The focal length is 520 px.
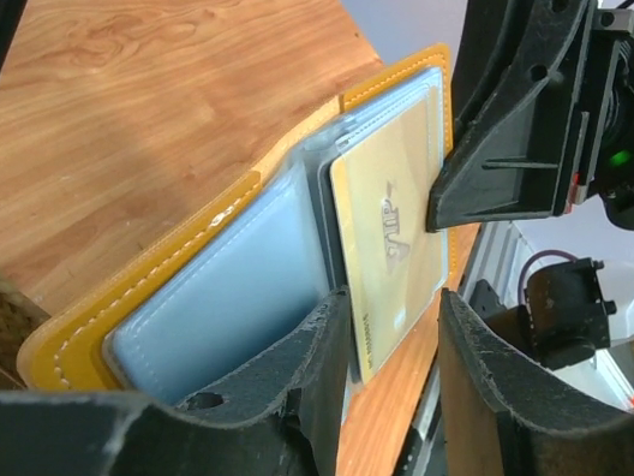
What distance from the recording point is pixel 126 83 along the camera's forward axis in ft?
1.240

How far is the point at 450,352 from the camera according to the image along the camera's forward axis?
4.01 inches

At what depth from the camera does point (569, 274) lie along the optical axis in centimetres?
46.5

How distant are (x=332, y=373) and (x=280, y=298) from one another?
49 millimetres

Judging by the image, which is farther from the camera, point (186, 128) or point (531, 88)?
point (186, 128)

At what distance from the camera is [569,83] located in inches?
8.21

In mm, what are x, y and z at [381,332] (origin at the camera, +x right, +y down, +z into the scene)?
(23, 33, 180)

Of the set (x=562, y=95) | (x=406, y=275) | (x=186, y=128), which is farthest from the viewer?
(x=186, y=128)

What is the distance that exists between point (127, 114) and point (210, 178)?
0.220 ft

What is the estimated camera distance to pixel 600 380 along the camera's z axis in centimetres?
75.5

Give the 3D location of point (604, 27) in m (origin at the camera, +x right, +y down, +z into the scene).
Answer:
(0.125, -0.092, 0.208)

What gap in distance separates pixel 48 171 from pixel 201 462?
0.310 m

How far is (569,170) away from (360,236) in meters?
0.123

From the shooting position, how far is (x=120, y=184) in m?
0.340

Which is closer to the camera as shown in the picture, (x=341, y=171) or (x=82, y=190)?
(x=341, y=171)

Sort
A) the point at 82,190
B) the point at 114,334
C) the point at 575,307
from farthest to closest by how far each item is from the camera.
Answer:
the point at 575,307 > the point at 82,190 > the point at 114,334

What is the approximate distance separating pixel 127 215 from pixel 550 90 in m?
0.250

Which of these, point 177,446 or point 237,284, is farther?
point 237,284

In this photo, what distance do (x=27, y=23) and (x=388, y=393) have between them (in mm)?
357

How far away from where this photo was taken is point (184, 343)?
11.4cm

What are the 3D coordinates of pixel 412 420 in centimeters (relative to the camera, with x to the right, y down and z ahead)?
(8.1, 15.4, 43.2)

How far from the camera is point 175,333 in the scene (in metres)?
0.111

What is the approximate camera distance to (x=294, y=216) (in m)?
0.135
